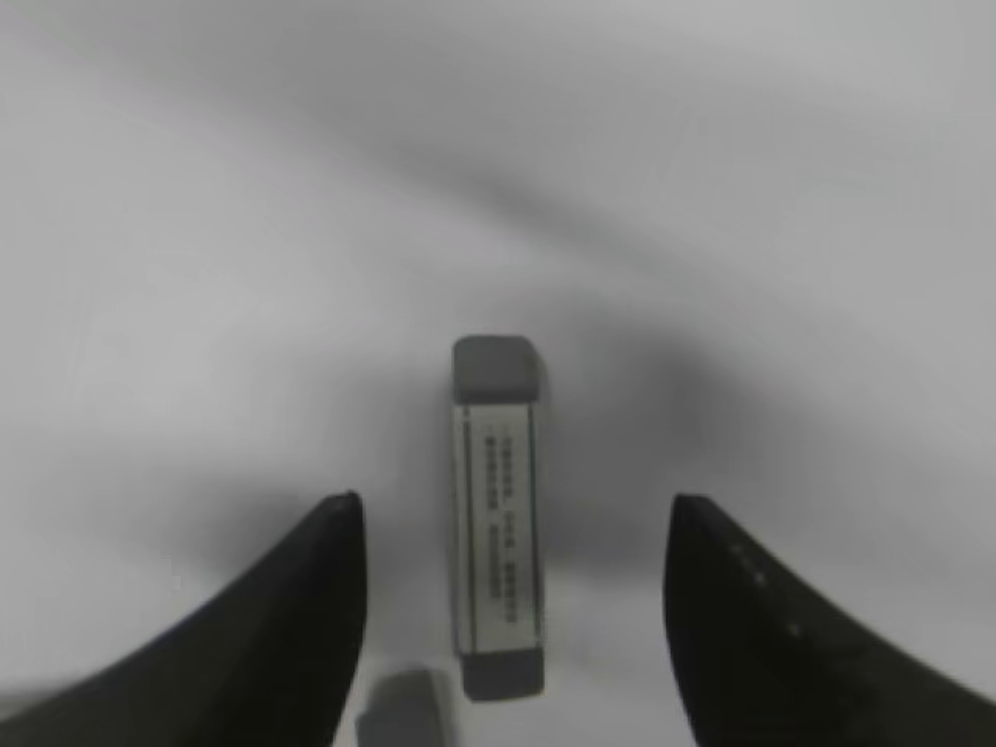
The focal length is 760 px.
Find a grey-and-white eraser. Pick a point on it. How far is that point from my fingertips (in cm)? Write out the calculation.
Where the fingertips would meet: at (515, 572), depth ≈ 12.0 cm
Grey-and-white eraser: at (495, 369), depth ≈ 14.3 cm
Forward = object depth - fingertip depth = 14.3 - 12.0 = 2.3 cm
Right of the fingertips ≈ -0.3 cm
Down from the fingertips ≈ -3.1 cm
Total distance = √(forward² + right² + down²) = √(2.3² + (-0.3)² + (-3.1)²) = 3.9 cm
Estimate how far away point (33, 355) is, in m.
0.14
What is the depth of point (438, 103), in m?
0.14
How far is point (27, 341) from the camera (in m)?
0.14
